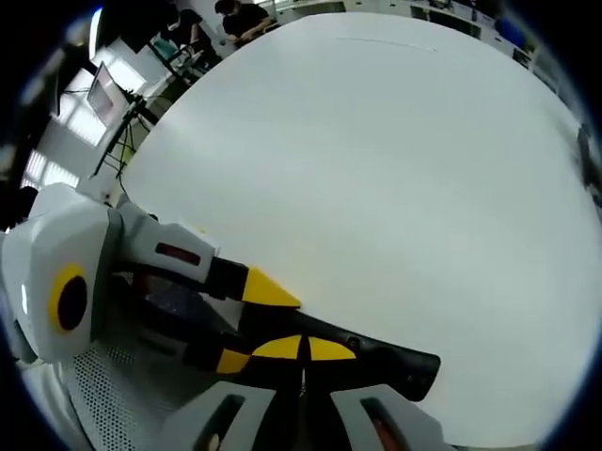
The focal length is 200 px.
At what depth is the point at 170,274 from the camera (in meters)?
0.087

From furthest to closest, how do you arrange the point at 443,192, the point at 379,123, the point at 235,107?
the point at 235,107 > the point at 379,123 > the point at 443,192

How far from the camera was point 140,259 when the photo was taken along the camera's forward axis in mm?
78

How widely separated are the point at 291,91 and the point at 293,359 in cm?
32.0

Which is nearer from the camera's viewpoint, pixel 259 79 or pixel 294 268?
pixel 294 268

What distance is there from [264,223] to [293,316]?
0.088m

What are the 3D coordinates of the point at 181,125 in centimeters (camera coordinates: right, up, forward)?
(-27.3, 26.5, 32.8)

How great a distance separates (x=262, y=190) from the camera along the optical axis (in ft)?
0.623

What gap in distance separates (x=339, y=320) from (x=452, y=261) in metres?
0.100

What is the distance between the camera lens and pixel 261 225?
17.9 cm

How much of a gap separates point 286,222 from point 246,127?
16.7cm

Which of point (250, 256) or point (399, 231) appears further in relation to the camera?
point (250, 256)

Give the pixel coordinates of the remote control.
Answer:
(395,362)

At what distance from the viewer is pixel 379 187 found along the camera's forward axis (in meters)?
0.154

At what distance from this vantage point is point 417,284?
126 mm

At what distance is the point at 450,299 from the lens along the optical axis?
0.114m

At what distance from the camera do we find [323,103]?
0.205 meters

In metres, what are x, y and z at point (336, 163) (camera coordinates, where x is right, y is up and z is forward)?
(0.032, 0.075, 0.173)
